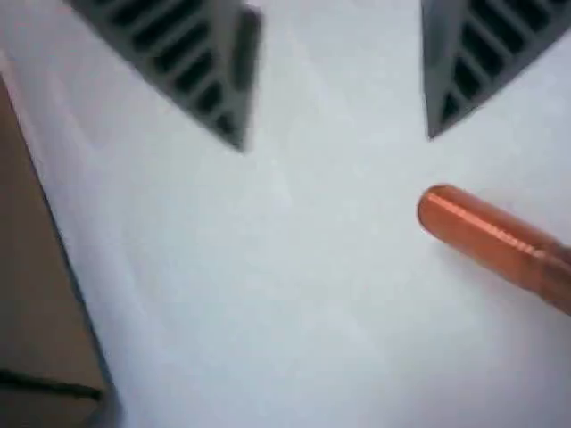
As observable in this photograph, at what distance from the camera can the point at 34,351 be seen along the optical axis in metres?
0.145

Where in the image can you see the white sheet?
(268, 294)

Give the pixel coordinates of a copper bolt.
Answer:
(495,236)
